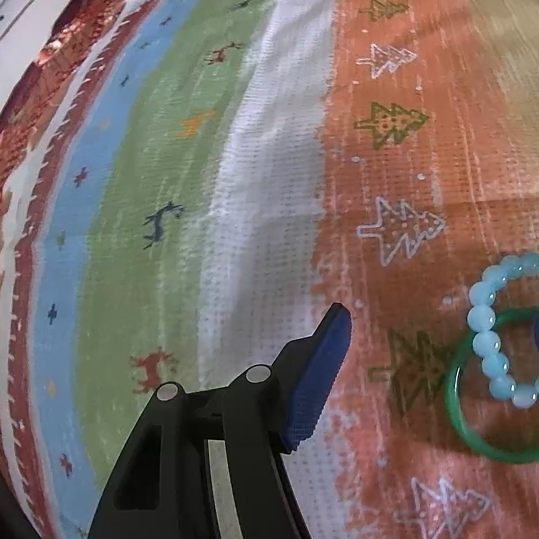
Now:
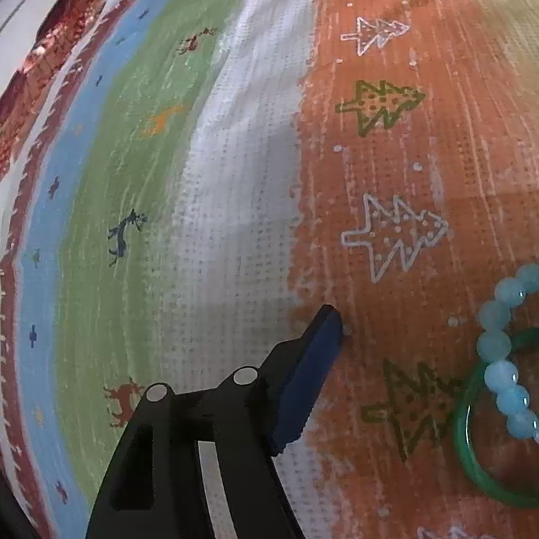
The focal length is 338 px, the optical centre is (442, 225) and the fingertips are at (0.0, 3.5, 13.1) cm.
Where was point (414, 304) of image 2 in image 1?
[415, 284]
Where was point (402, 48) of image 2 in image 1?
[410, 74]
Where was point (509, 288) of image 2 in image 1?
[494, 274]
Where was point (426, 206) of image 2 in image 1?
[427, 208]
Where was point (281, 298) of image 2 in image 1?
[305, 276]
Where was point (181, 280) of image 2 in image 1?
[217, 261]
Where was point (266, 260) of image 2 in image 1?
[293, 246]
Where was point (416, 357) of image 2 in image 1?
[416, 327]
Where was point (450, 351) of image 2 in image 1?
[444, 323]
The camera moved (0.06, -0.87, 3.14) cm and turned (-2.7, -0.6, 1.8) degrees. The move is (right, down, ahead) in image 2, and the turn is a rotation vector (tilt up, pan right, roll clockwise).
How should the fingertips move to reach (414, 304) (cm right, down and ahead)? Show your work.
Same point in image 1: (415, 284)
Lens distortion: small
Without the rotation = (415, 284) rotated by (2.7, 0.6, -1.8) degrees = (420, 268)
Shift in y = 268 - 304 = -36 px
Pixels from centre = 268 - 225 = 43 px
Depth = (focal length * move down - pixels from centre * move ahead) / shift = (338 * (-0.87) - 43 * 3.14) / (-36) = (-294.06 - 135.02) / (-36) = -429.08 / (-36) = 11.9 cm
Right of the camera = (x - centre x) * depth / focal length = (414 - 442) * 11.9 / 338 = -1.0 cm
Down from the camera = (y - centre y) * depth / focal length = (304 - 225) * 11.9 / 338 = 2.8 cm
Offset = (right, down, depth) - fingertips = (-1.0, 2.8, 11.9) - (0.0, 3.5, 13.1) = (-1.0, -0.7, -1.2) cm
Would the fingertips close on that exact spot? yes
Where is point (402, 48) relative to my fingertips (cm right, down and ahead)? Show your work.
Same point in image 1: (410, 74)
Lens distortion: too large to triangulate
Depth by eye: about 17.2 cm
Right of the camera: about -2.3 cm
Down from the camera: about -10.0 cm
Offset = (right, down, depth) - fingertips = (-2.3, -10.0, 17.2) - (0.0, 3.5, 13.1) = (-2.3, -13.5, 4.1) cm
Would the fingertips close on that exact spot? no
